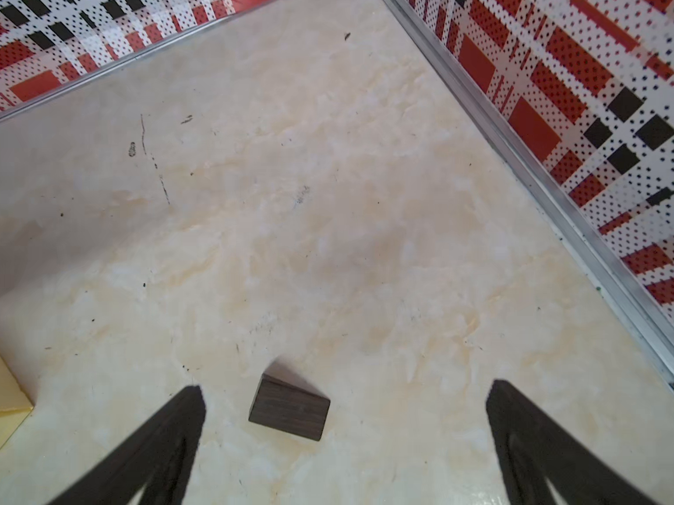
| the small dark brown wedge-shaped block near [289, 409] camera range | 24 cm |
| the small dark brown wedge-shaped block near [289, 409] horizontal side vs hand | Left |
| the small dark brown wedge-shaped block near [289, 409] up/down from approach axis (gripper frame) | 13 cm down |
